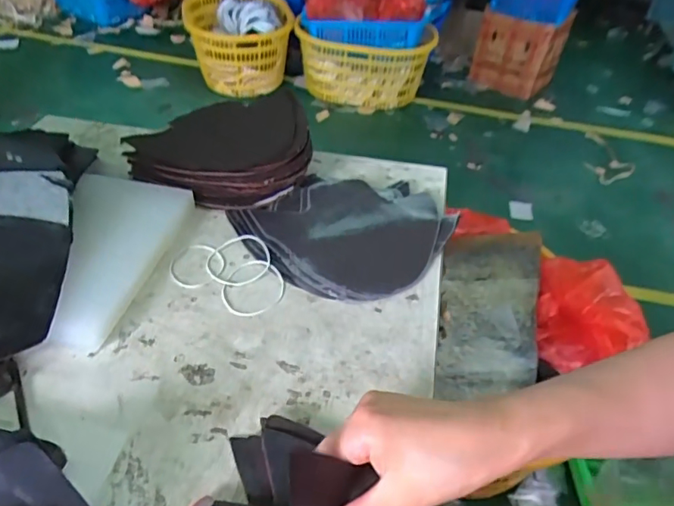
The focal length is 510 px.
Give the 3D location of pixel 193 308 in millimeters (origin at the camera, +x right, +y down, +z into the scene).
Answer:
(-129, 50, 459)

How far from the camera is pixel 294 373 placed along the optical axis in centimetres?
41.1

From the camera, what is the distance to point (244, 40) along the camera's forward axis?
2.29 meters

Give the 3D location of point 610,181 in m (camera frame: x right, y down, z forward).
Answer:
(1.231, -0.322, 2.299)

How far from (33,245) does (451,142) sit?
6.978 ft

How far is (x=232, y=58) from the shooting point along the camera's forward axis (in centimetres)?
231.1

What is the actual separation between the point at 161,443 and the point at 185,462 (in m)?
0.02

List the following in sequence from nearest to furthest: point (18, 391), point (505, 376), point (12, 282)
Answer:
point (18, 391)
point (12, 282)
point (505, 376)

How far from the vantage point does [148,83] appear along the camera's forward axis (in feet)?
8.77

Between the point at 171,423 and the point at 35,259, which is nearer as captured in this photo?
the point at 171,423

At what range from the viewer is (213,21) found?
103.83 inches

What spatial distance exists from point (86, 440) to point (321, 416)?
0.17 m

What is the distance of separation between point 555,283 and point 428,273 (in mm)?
602

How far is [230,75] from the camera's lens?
2.39 m

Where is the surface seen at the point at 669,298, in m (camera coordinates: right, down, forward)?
(1.042, 0.144, 1.601)

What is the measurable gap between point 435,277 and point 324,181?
18.8 cm

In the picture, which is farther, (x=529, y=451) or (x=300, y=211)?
(x=300, y=211)

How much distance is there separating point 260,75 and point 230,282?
211.7 centimetres

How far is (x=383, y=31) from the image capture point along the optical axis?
7.744 ft

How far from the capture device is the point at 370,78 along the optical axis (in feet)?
7.65

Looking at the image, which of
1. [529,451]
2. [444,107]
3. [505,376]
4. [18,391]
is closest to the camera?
[529,451]

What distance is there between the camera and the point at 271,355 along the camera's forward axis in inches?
16.68
